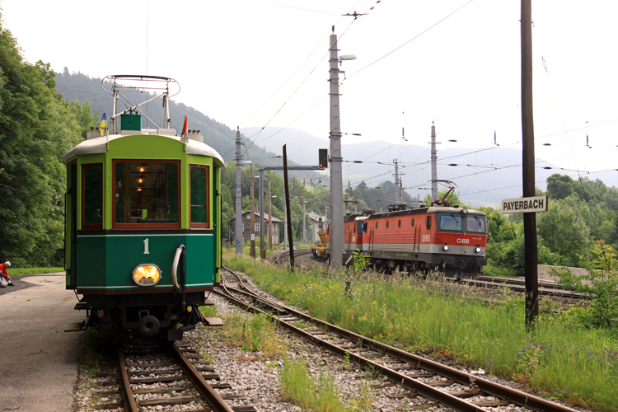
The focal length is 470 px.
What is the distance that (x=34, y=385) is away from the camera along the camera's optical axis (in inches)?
240

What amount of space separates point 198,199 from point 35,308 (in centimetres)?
860

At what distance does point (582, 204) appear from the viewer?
73500 mm

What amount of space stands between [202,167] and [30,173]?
2709 centimetres

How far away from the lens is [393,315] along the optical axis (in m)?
9.86

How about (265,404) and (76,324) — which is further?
(76,324)

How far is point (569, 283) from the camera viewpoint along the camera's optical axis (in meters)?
8.54

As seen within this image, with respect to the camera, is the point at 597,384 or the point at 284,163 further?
the point at 284,163

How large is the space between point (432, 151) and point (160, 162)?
21.9 m

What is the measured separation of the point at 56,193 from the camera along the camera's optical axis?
116 ft

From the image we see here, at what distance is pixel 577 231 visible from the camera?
106ft

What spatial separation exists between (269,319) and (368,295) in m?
2.73

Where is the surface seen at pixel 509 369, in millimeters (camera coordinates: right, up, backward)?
(2842, -2317, -6648)

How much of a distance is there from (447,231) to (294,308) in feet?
26.4

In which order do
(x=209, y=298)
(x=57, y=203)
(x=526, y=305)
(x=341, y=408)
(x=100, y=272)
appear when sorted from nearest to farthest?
(x=341, y=408), (x=100, y=272), (x=526, y=305), (x=209, y=298), (x=57, y=203)

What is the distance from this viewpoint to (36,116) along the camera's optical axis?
30.0 meters

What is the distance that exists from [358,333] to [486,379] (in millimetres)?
3505

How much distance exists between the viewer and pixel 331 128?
1692 centimetres

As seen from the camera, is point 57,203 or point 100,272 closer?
point 100,272

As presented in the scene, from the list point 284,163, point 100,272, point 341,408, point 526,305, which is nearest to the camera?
point 341,408

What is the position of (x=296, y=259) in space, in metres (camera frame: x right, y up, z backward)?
(-1.03, -4.35, -37.81)

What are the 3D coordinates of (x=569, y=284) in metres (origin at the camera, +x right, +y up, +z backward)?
(4.76, -1.44, -8.56)

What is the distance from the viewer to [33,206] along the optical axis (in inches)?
1201
